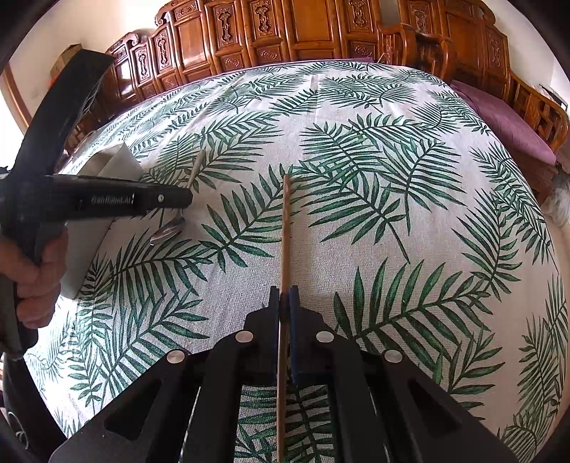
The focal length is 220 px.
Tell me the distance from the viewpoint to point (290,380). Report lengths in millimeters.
Roughly 103mm

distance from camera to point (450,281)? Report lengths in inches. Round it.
Roughly 4in

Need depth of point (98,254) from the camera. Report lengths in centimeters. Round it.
Roughly 18cm

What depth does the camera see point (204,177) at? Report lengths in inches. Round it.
Roughly 8in

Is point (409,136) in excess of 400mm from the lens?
No

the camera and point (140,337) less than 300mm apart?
Yes

